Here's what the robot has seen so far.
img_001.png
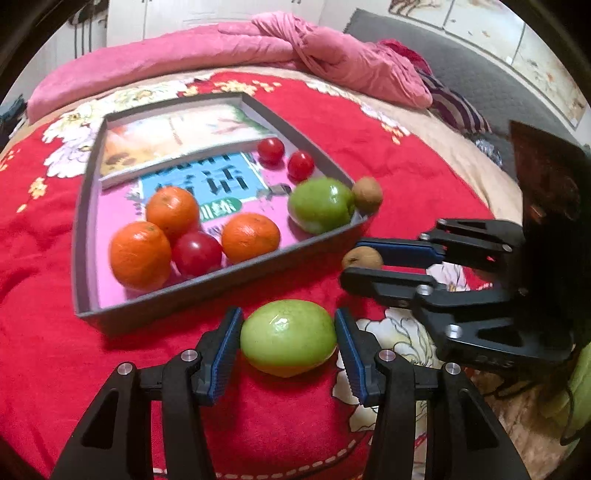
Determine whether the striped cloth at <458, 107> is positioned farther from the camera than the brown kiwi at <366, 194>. Yes.
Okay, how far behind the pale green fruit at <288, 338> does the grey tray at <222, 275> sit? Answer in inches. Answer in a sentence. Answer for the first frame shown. Depth-wise, the grey tray at <222, 275> exceeds the pale green fruit at <288, 338> by 0.8 in.
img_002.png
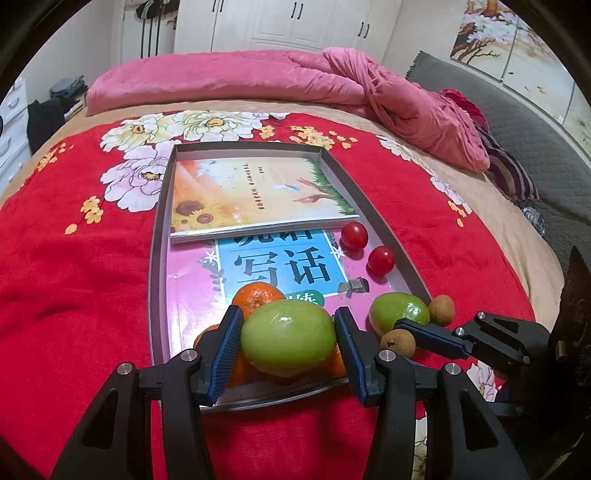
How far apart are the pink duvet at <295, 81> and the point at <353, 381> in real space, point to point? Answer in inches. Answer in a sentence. The distance from the pink duvet at <295, 81> to the point at <353, 381> is 28.8 in.
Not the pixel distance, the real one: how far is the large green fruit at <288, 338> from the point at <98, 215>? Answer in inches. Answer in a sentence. In the real scene, the large green fruit at <288, 338> and the point at <98, 215> are separated by 9.5 in, point to point.
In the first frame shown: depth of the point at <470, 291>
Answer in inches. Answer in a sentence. Measured from the camera, the point at <470, 291> is 3.4 in away.
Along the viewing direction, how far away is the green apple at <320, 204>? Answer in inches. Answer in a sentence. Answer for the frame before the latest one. The green apple at <320, 204> appears at a camera distance of 6.0 in.
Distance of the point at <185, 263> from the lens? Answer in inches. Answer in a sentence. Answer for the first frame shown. The distance between the lens and the point at <185, 263> is 4.7 in.
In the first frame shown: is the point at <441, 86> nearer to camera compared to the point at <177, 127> No.
